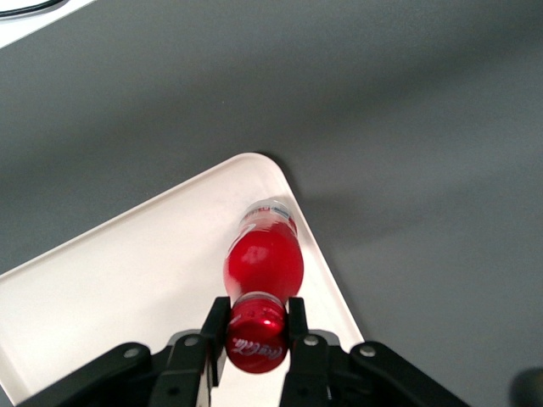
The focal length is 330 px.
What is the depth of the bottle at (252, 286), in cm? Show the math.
Real span ~ 4.2 cm
Endpoints: (225, 286), (299, 286)
Span in the image = 299 - 225 = 74 px
Distance from the camera = focal length * real span / span in the image = 330 * 4.2 / 74 = 18.7 cm
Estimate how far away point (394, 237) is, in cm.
31.7
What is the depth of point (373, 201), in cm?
31.4
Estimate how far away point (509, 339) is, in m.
0.327
